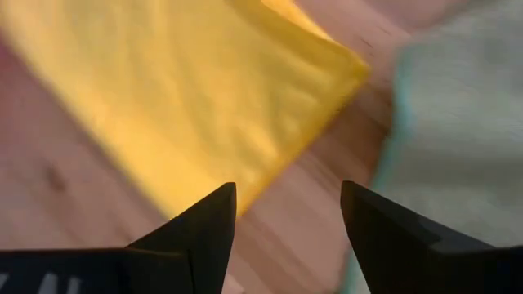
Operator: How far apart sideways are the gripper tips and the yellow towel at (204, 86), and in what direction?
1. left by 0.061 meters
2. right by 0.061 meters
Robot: 1
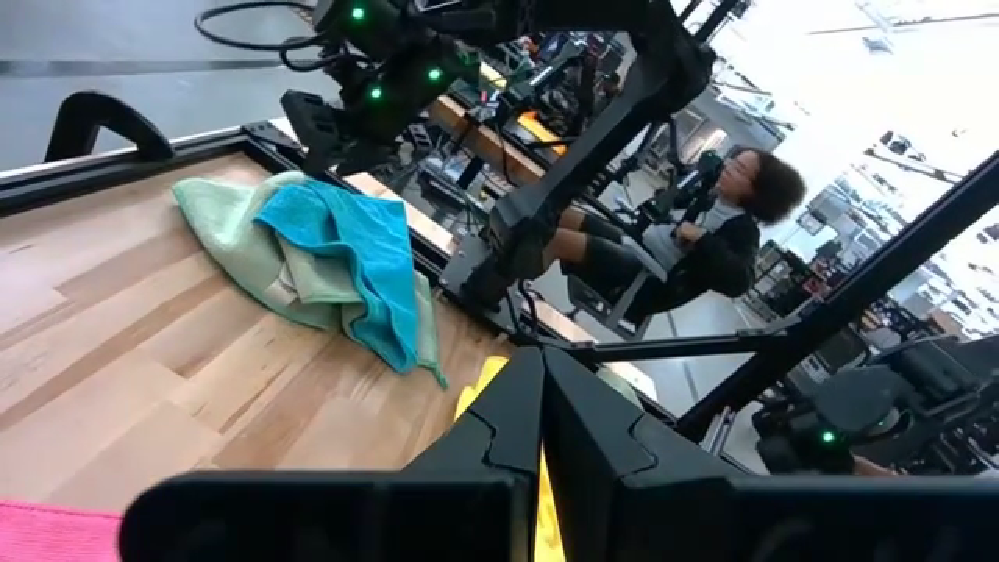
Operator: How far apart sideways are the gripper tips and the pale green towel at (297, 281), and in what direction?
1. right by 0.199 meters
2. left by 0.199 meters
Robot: 2
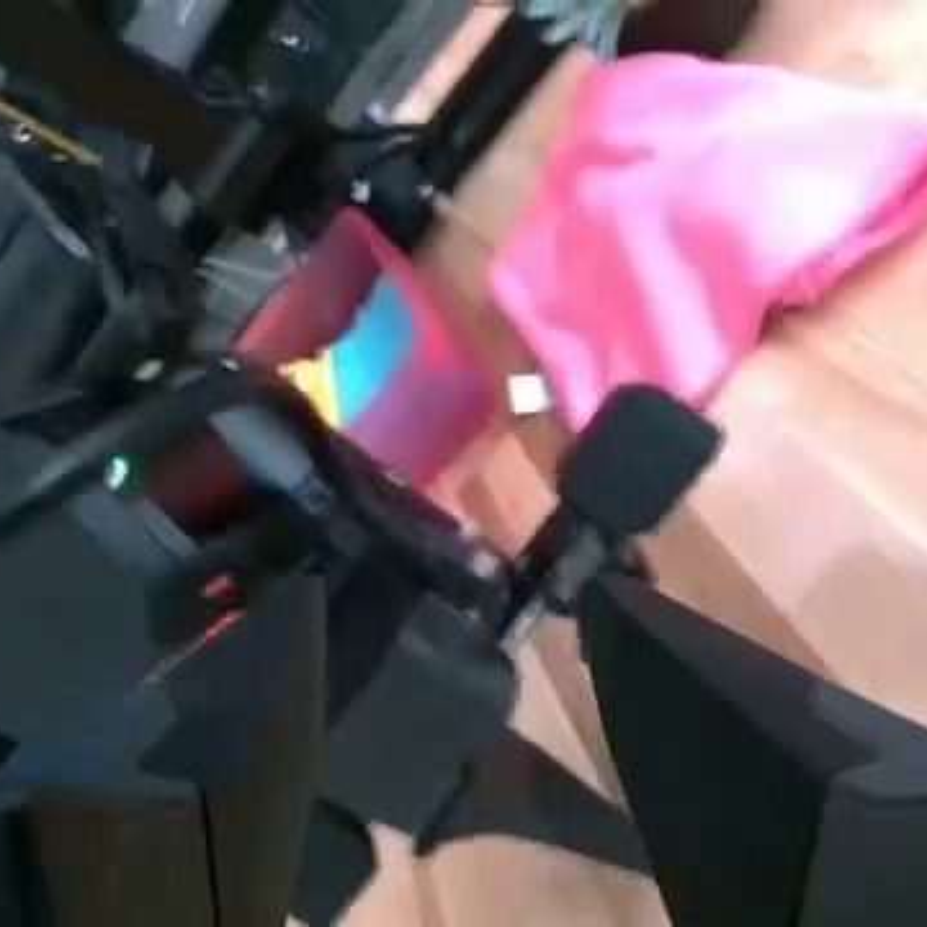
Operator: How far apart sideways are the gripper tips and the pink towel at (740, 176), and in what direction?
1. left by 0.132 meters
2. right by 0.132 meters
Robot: 2
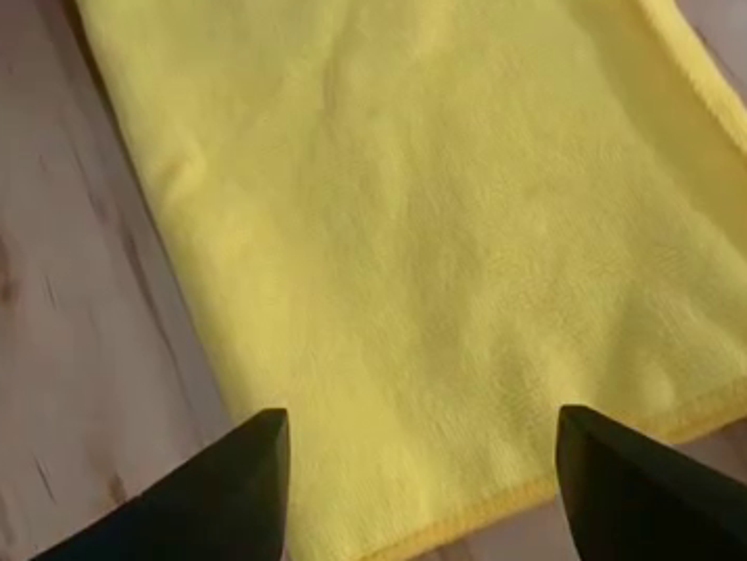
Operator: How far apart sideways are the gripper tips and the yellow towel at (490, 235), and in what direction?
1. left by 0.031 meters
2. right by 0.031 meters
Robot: 2
